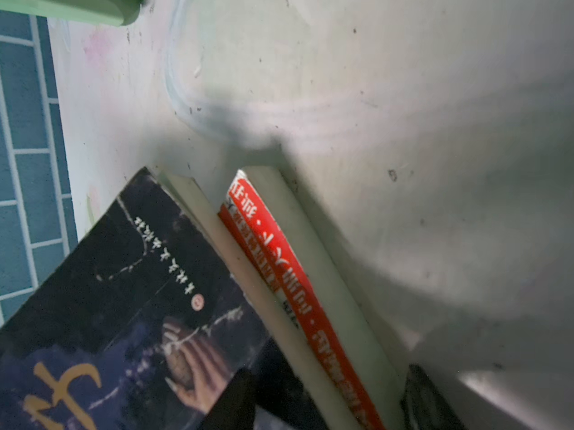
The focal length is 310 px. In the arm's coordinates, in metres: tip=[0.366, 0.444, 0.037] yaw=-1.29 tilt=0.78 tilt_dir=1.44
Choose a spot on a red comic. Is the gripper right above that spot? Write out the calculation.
Red comic: pixel (277, 262)
Where the gripper would land: (323, 380)
Gap right in the picture ≈ -0.019 m
Gap up in the picture ≈ 0.032 m
Picture right, in the arm's axes = (cos(yaw), sin(yaw)) = (cos(-1.29), sin(-1.29)) = (0.277, -0.961)
Picture up, in the arm's axes = (-sin(yaw), cos(yaw)) = (0.961, 0.277)
Move = gap right × picture right + gap up × picture up = -0.019 × (0.277, -0.961) + 0.032 × (0.961, 0.277) = (0.025, 0.027) m
New position = tip + move = (0.366, 0.444) + (0.025, 0.027) = (0.391, 0.471) m
Length of the move = √(0.025² + 0.027²) = 0.037 m
Lined up (within 0.02 m)? 0.037 ≥ 0.02, so no
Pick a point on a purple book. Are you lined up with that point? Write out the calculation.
Purple book: pixel (118, 300)
Where the gripper would land: (323, 380)
Gap right in the picture ≈ -0.065 m
Gap up in the picture ≈ 0.017 m
Picture right, in the arm's axes = (cos(yaw), sin(yaw)) = (cos(-1.29), sin(-1.29)) = (0.277, -0.961)
Picture up, in the arm's axes = (-sin(yaw), cos(yaw)) = (0.961, 0.277)
Move = gap right × picture right + gap up × picture up = -0.065 × (0.277, -0.961) + 0.017 × (0.961, 0.277) = (-0.002, 0.067) m
New position = tip + move = (0.366, 0.444) + (-0.002, 0.067) = (0.364, 0.511) m
Length of the move = √((-0.002)² + 0.067²) = 0.067 m
Lined up (within 0.02 m)? 0.067 ≥ 0.02, so no
